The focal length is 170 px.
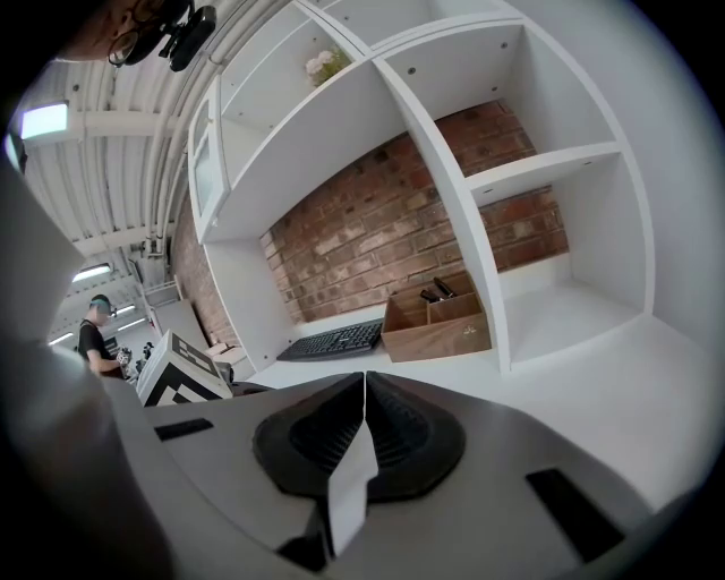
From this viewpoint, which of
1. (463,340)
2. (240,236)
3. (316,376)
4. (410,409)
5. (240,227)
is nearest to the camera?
(410,409)

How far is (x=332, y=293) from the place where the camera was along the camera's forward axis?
669 millimetres

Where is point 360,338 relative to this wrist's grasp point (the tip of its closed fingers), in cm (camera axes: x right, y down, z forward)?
(-0.1, 7.2, 31.3)

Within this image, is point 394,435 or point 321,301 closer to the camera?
point 394,435

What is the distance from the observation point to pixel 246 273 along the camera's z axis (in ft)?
1.938

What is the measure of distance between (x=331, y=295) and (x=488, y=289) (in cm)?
57.0

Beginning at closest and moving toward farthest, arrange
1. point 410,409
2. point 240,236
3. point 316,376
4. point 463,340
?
point 410,409 < point 463,340 < point 316,376 < point 240,236

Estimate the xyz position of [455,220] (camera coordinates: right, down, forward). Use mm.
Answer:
(161, -120, 269)

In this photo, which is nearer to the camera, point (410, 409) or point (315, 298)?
point (410, 409)

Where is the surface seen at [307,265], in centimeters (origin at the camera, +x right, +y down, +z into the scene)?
(-23.4, -9.4, 68.7)

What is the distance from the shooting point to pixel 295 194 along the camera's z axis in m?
0.483

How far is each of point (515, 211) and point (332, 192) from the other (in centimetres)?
57.1

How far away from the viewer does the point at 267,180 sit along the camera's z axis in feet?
1.188

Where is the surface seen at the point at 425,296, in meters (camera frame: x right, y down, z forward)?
(0.121, 0.016, 0.328)

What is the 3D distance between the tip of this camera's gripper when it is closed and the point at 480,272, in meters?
0.196

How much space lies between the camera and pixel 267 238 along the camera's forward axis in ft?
2.465

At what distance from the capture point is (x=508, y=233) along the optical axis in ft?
1.219

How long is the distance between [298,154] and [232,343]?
1.746 metres

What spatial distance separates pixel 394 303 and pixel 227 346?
75.19 inches

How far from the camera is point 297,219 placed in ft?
2.120

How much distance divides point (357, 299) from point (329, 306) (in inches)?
5.58

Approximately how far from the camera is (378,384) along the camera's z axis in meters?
0.090

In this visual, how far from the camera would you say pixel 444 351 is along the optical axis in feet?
0.930

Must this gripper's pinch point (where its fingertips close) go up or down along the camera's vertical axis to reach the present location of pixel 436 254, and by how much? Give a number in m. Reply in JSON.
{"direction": "up", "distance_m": 0.152}

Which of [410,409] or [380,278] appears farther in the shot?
[380,278]

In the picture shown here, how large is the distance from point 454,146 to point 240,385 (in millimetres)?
696

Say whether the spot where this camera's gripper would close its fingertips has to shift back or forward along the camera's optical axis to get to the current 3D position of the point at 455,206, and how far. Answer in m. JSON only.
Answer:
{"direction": "forward", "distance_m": 0.104}
